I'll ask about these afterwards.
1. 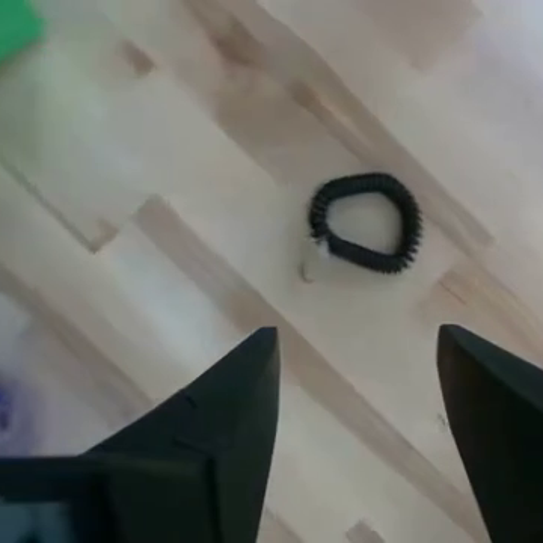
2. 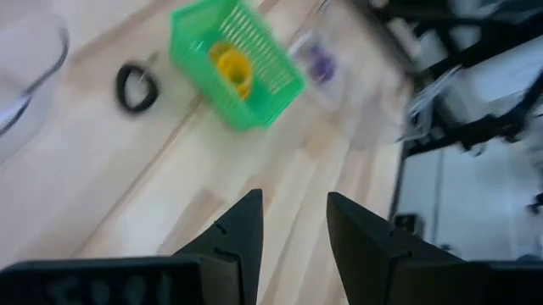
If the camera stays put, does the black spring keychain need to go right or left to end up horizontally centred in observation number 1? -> Left.
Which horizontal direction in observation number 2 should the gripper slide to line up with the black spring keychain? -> Left.
